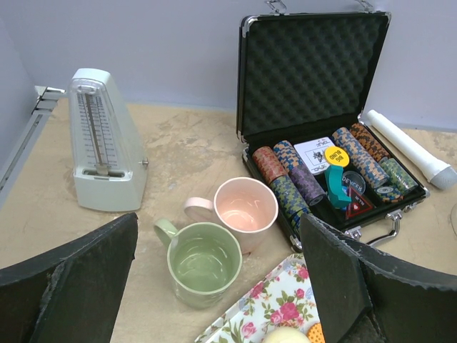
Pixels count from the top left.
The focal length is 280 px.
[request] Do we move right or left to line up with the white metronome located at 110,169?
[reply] left
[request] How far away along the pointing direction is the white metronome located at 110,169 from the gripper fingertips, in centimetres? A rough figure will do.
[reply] approximately 18 centimetres
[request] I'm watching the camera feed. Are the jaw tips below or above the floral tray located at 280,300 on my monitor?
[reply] above
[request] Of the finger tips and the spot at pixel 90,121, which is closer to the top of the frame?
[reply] the spot at pixel 90,121
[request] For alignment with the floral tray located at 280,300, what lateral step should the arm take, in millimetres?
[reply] 75 millimetres right
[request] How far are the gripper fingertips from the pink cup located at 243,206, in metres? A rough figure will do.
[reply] approximately 0.30 metres
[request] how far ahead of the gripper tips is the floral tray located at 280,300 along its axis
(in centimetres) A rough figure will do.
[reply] approximately 5 centimetres
